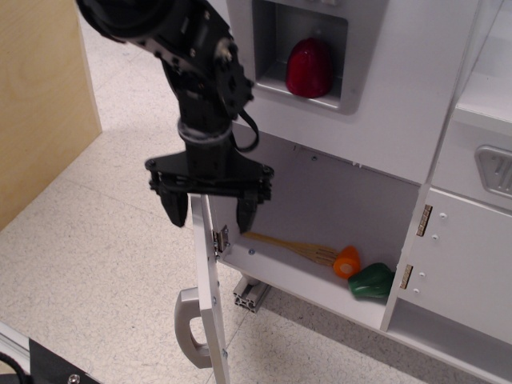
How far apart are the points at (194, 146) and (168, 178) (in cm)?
5.1
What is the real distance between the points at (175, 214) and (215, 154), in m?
0.08
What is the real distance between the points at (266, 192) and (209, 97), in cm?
10.5
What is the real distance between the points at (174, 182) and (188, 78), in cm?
9.8
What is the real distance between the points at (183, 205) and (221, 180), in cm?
6.1
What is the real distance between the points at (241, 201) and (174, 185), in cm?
5.6
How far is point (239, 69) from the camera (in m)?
0.32
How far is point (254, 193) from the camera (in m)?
0.39
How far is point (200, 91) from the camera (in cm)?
32.2
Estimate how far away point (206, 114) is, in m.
0.33
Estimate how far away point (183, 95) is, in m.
0.33
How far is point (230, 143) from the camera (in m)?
0.39
